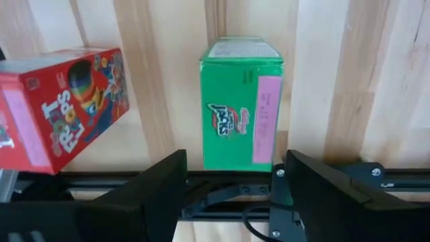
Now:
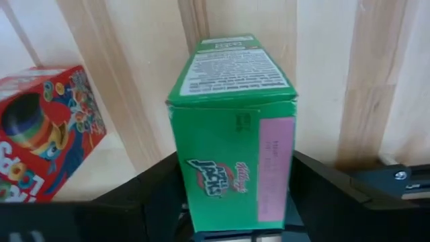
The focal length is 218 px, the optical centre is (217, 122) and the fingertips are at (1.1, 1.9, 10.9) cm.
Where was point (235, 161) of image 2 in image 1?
[240, 106]
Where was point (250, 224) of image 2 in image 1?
[246, 164]
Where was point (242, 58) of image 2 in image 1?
[251, 45]
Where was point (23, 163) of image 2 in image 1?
[74, 111]
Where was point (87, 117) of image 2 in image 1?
[118, 91]
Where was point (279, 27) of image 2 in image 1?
[282, 33]
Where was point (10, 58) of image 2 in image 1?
[66, 37]
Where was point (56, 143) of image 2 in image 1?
[95, 103]
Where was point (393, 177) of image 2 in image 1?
[370, 172]
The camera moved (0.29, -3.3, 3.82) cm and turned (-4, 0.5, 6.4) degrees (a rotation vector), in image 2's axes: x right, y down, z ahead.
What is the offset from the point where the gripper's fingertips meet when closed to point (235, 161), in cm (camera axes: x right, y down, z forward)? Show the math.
In image 1: (240, 106)
Lens distortion: small
Without the rotation = (240, 106) rotated by (4, -0.5, -6.4) degrees = (235, 88)
Parallax in y = 88 − 161 = -73 px
Pixels from centre = 88 − 122 = -34 px
Depth = (focal length × move down − pixels from centre × move ahead) ÷ parallax = (218 × (-3.3) − (-34) × 3.82) ÷ (-73) = (-719.4 − (-129.88)) ÷ (-73) = -589.52 ÷ (-73) = 8.1 cm
Right of the camera = (x − centre x) × depth ÷ focal length = (235 − 217) × 8.1 ÷ 218 = 0.7 cm
Down from the camera = (y − centre y) × depth ÷ focal length = (161 − 122) × 8.1 ÷ 218 = 1.4 cm
From the fingertips = (right, down, depth) − fingertips = (0.7, 1.4, 8.1) − (1.1, 1.9, 10.9) = (-0.4, -0.5, -2.8) cm
Would closing now pinch that exact spot? maybe
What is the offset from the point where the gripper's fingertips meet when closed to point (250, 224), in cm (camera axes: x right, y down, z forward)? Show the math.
In image 1: (246, 164)
Lens distortion: small
Without the rotation = (246, 164) rotated by (4, -0.5, -6.4) degrees = (247, 145)
Parallax in y = 145 − 224 = -79 px
Pixels from centre = 145 − 122 = 23 px
Depth = (focal length × move down − pixels from centre × move ahead) ÷ parallax = (218 × (-3.3) − 23 × 3.82) ÷ (-79) = (-719.4 − 87.86) ÷ (-79) = -807.26 ÷ (-79) = 10.2 cm
Right of the camera = (x − centre x) × depth ÷ focal length = (250 − 217) × 10.2 ÷ 218 = 1.5 cm
Down from the camera = (y − centre y) × depth ÷ focal length = (224 − 122) × 10.2 ÷ 218 = 4.8 cm
From the fingertips = (right, down, depth) − fingertips = (1.5, 4.8, 10.2) − (1.1, 1.9, 10.9) = (0.4, 2.9, -0.7) cm
Would closing now pinch that exact spot? no
